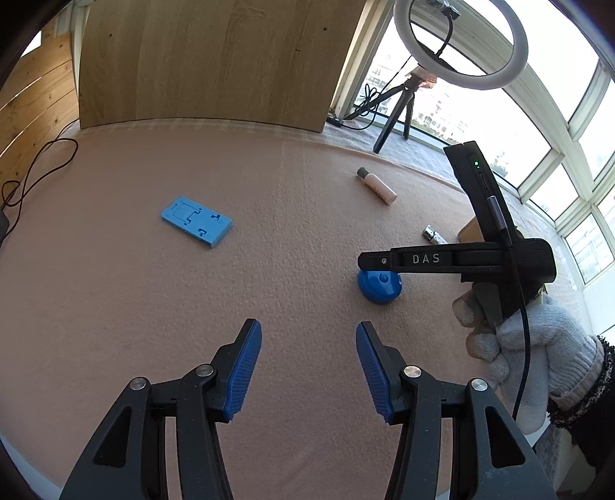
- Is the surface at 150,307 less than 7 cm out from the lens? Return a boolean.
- False
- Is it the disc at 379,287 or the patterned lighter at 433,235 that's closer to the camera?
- The disc.
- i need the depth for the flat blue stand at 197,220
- Approx. 22.3 cm.
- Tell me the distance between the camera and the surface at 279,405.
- Approx. 16.2 cm.
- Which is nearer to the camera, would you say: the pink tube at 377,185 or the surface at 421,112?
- The pink tube at 377,185.
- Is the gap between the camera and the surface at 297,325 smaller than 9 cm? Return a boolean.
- False
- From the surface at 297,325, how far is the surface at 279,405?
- Approx. 7.2 cm.
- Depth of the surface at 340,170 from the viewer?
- Approx. 34.6 cm.
